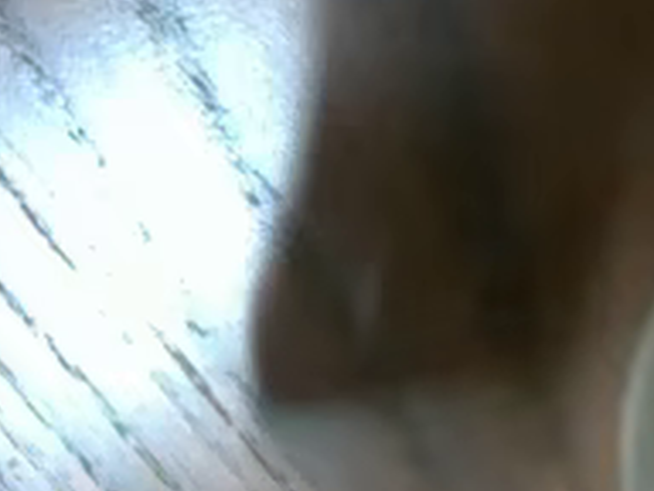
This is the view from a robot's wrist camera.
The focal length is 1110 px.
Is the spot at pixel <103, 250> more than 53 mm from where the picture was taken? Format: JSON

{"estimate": true}

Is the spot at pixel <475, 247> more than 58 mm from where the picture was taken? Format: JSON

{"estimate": true}

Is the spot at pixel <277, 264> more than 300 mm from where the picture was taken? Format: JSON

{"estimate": false}

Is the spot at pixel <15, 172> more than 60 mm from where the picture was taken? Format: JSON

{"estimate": true}

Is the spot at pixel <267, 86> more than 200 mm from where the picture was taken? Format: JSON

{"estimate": false}

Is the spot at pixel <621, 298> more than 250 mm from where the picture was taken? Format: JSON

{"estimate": false}

